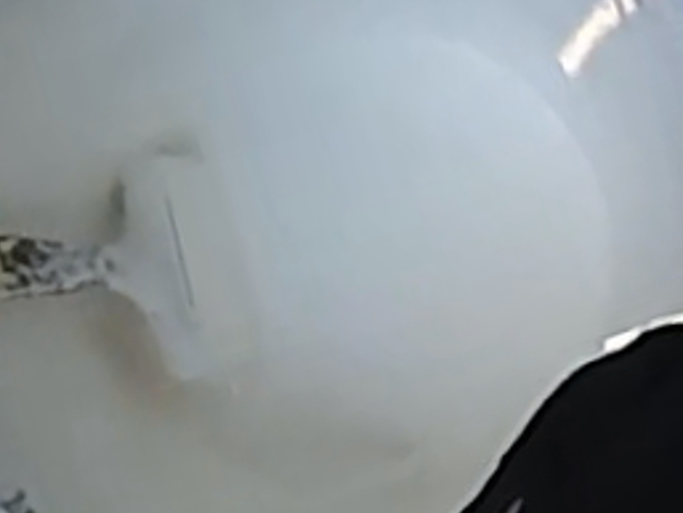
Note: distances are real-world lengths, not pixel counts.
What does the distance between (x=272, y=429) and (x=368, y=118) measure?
0.464 ft

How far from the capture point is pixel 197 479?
24.85 inches

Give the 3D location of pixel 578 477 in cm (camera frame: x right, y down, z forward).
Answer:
(5.7, 5.3, 37.4)

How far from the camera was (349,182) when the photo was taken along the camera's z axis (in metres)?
0.676

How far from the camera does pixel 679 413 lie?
37.7cm

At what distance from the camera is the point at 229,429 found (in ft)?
2.126

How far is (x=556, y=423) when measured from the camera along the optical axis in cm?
39.5

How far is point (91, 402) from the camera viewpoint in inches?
24.74

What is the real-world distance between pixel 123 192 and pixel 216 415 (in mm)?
103

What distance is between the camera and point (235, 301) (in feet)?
2.177

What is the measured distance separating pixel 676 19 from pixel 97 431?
288 mm

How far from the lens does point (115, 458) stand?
624 millimetres

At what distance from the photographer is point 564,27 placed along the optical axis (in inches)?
22.79

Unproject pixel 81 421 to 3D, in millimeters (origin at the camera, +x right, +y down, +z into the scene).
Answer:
(-105, 66, 625)

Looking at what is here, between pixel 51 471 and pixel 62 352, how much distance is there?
0.050m

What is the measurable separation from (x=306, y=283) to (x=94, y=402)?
106 millimetres

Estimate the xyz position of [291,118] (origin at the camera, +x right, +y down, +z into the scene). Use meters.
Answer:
(-0.022, -0.060, 0.669)
